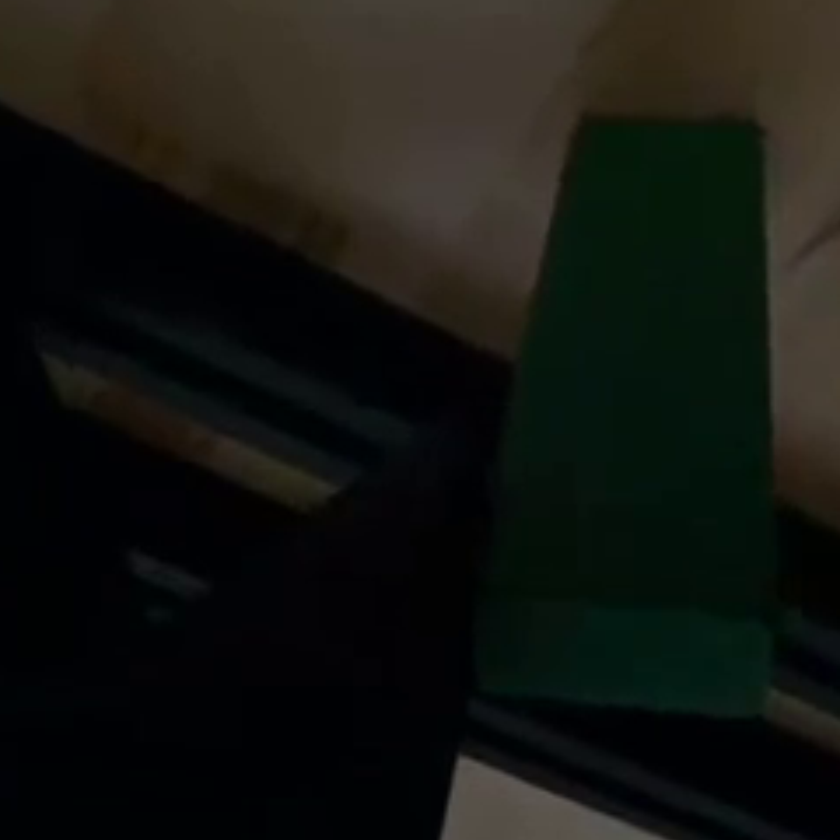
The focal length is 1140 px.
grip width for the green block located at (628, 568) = 2.3 cm
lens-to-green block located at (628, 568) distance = 8.9 cm
